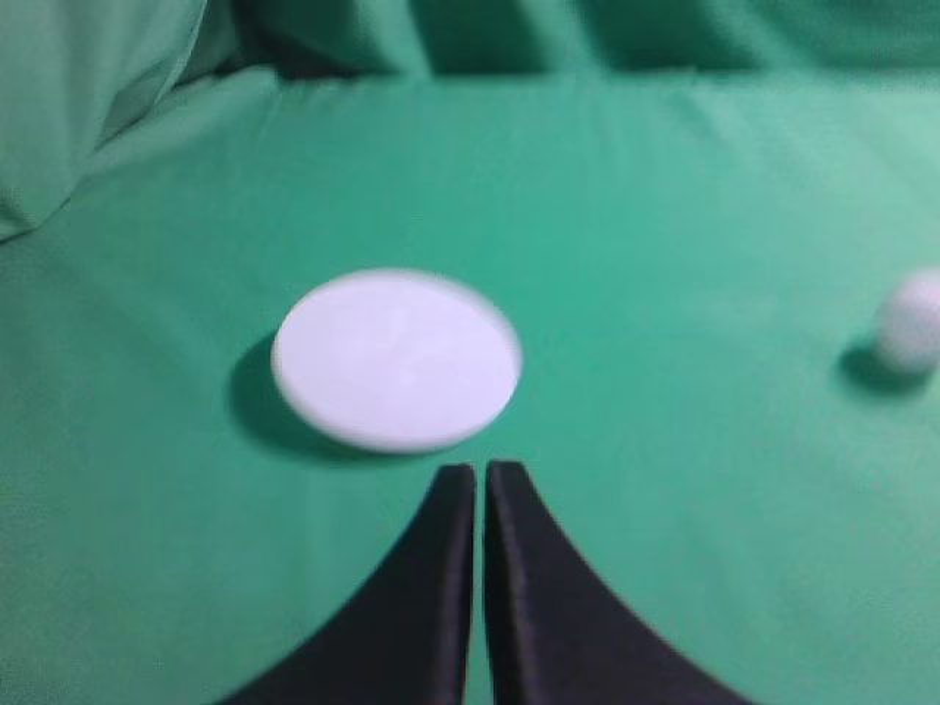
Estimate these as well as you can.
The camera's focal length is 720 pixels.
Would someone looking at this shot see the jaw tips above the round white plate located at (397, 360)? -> no
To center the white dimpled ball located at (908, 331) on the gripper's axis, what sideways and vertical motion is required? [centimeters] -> right by 20 cm; down by 5 cm
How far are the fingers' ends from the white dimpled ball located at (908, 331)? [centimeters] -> about 31 cm
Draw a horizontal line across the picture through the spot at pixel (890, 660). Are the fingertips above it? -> yes
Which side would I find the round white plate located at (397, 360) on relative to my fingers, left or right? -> left
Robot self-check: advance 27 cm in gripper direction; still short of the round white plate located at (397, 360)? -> no
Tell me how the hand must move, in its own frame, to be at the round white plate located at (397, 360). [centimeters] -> left by 4 cm; down by 7 cm; forward by 21 cm
